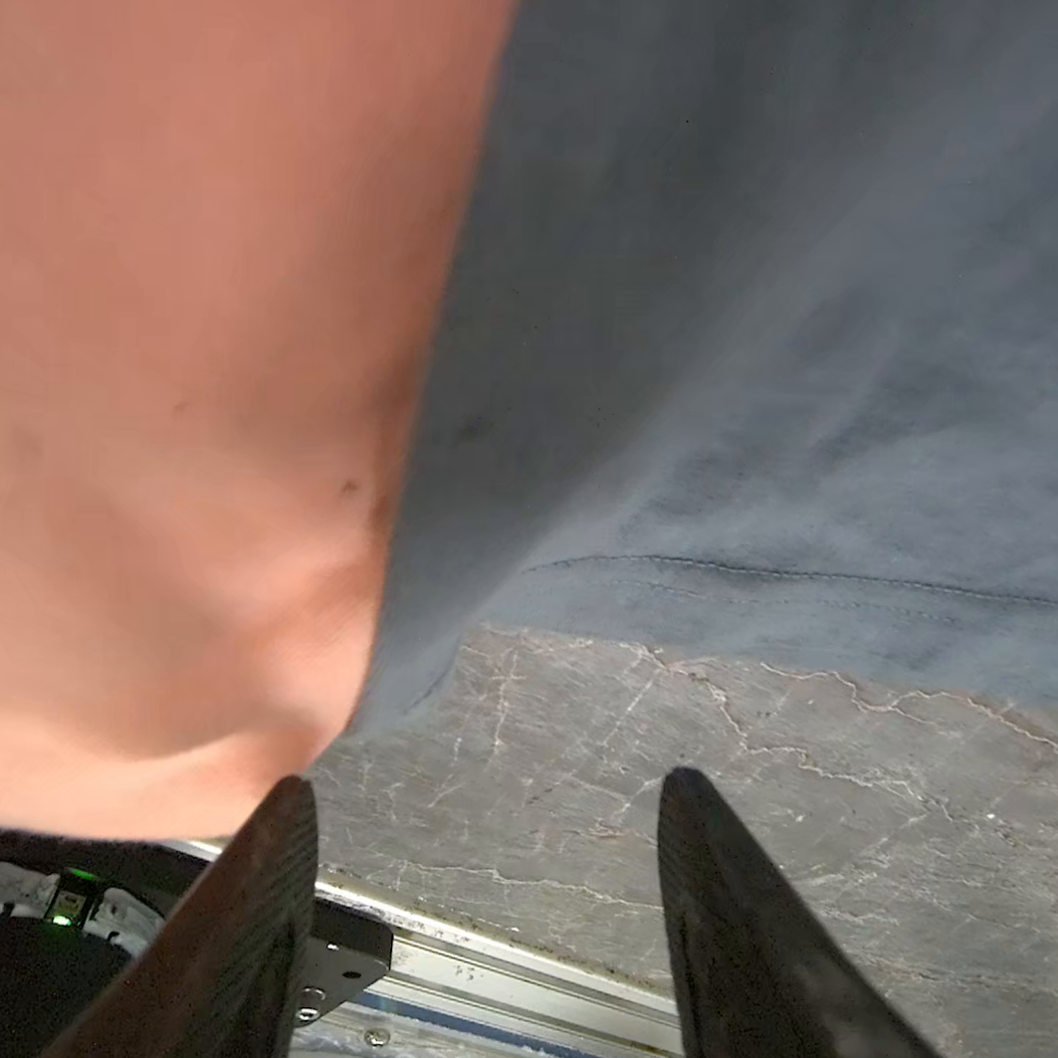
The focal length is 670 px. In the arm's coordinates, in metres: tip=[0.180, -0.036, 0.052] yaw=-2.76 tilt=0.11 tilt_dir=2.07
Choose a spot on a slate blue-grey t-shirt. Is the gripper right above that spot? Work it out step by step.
Slate blue-grey t-shirt: pixel (938, 366)
Where the gripper would land: (478, 575)
Error right in the image ≈ 0.075 m
Error up in the image ≈ 0.045 m
Image right, in the arm's axes = (cos(yaw), sin(yaw)) = (cos(-2.76), sin(-2.76)) = (-0.928, -0.372)
Image up, in the arm's axes = (-sin(yaw), cos(yaw)) = (0.372, -0.928)
Move = error right × image right + error up × image up = 0.075 × (-0.928, -0.372) + 0.045 × (0.372, -0.928) = (-0.053, -0.070) m
Target = tip + move = (0.180, -0.036) + (-0.053, -0.070) = (0.127, -0.106) m
Distance to move = √((-0.053)² + (-0.070)²) = 0.088 m
Lined up (within 0.02 m)? 0.088 ≥ 0.02, so no
